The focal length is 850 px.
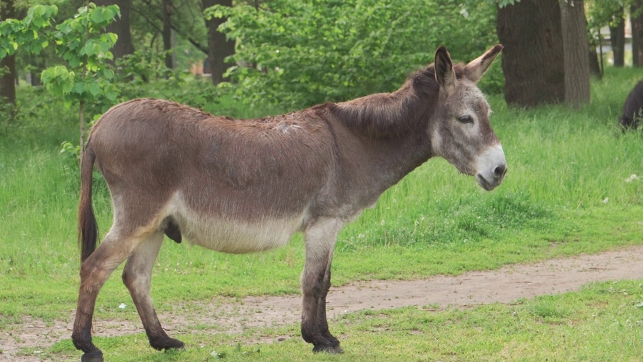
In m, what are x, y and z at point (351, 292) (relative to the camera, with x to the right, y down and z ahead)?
(0.29, 1.07, 8.16)

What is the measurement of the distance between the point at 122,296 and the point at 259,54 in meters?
8.53

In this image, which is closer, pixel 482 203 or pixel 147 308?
pixel 147 308

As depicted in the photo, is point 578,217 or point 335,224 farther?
point 578,217

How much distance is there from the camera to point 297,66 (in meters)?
15.5

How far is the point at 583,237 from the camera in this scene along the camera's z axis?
32.9 ft

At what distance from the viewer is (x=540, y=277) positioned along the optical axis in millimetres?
8585

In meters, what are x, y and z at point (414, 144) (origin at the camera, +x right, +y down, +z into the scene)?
(0.67, -0.26, 6.09)

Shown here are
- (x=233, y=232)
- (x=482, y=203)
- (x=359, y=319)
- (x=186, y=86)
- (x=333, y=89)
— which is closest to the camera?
(x=233, y=232)

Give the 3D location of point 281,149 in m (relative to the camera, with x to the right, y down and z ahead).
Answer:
(-0.27, -0.21, 5.74)

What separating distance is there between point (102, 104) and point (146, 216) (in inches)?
211

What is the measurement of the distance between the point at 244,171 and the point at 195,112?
1.87 ft

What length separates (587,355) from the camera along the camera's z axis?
18.1 ft

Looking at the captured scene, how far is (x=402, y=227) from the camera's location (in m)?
10.0

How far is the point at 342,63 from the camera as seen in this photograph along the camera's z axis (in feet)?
50.9

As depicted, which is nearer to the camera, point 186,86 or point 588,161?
point 588,161

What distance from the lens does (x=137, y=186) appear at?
17.8 ft

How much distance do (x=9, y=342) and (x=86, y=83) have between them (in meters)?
4.01

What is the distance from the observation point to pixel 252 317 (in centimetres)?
726

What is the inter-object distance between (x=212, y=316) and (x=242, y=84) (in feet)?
31.9

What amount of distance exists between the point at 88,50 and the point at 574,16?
9.74 meters

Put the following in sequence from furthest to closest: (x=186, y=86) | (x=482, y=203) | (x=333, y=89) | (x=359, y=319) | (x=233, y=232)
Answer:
(x=186, y=86)
(x=333, y=89)
(x=482, y=203)
(x=359, y=319)
(x=233, y=232)

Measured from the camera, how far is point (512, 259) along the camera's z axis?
30.4ft
